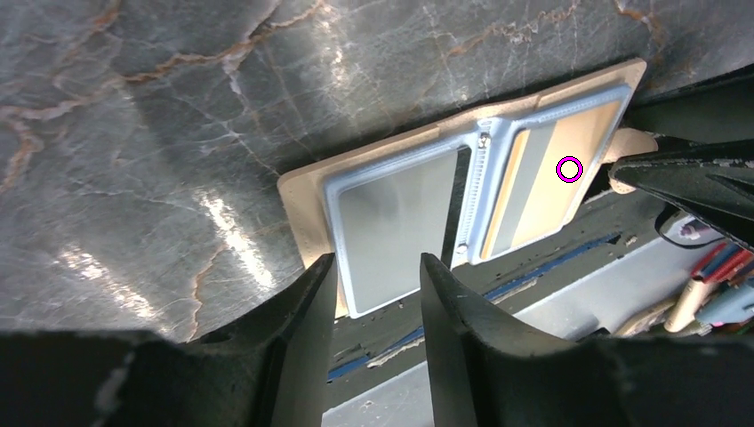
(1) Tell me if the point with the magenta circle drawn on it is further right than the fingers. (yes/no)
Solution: Yes
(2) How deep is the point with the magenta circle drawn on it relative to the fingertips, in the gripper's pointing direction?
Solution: 5.2cm
